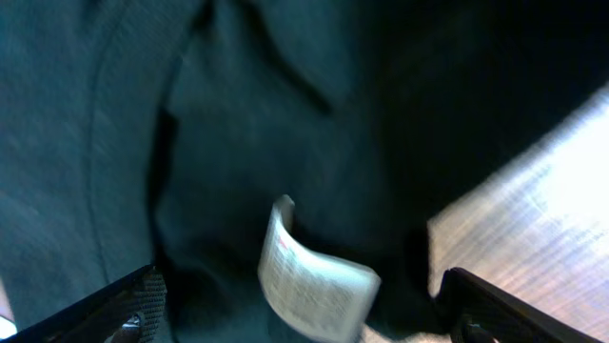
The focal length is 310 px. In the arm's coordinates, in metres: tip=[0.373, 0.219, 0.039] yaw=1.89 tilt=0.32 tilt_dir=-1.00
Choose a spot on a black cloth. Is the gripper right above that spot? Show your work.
Black cloth: at (193, 108)
Going straight down, the gripper lands at: (336, 199)
Offset right in the picture ~ -0.068 m
Offset up in the picture ~ 0.033 m
Picture right, in the arm's axes = (cos(yaw), sin(yaw)) = (cos(1.89), sin(1.89)) = (-0.314, 0.949)
Picture up, in the arm's axes = (-sin(yaw), cos(yaw)) = (-0.949, -0.314)
Move = offset right * picture right + offset up * picture up = -0.068 * (-0.314, 0.949) + 0.033 * (-0.949, -0.314) = (-0.010, -0.075) m
Target = tip + move = (0.373, 0.219) + (-0.010, -0.075) = (0.363, 0.144) m
Length of the move = sqrt((-0.010)**2 + (-0.075)**2) = 0.076 m
Lined up (within 0.02 m)? 0.076 >= 0.02, so no
